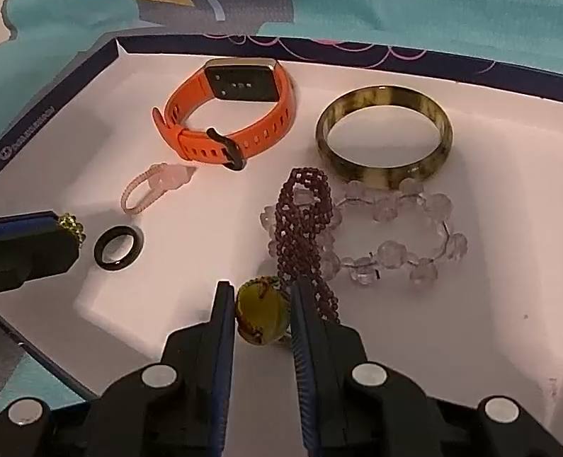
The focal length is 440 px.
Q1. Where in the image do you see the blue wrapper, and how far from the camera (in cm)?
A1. Not visible.

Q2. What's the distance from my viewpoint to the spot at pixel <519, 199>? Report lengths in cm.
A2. 15.7 cm.

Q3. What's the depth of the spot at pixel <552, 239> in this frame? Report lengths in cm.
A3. 14.3 cm.

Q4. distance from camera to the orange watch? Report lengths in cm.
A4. 22.3 cm.

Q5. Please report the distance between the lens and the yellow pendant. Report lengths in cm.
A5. 12.8 cm.

